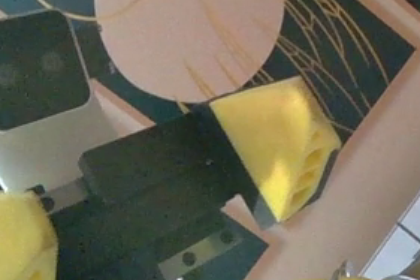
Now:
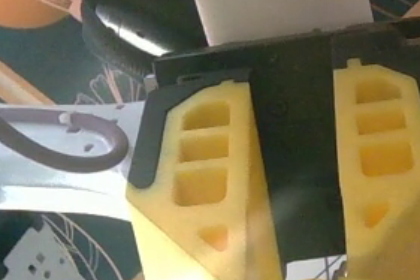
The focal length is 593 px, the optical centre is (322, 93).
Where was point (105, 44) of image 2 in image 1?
moved
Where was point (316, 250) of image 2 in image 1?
out of view
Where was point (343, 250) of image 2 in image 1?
out of view
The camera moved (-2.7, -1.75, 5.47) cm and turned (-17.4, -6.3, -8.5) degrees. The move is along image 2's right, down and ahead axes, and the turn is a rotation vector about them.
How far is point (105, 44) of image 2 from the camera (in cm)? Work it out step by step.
Match in image 1: it moved, so can't triangulate
Depth by eye ≈ 25.3 cm
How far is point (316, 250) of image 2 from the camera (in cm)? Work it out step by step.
Match in image 1: out of view, so can't triangulate
Depth by eye ≈ 18.1 cm
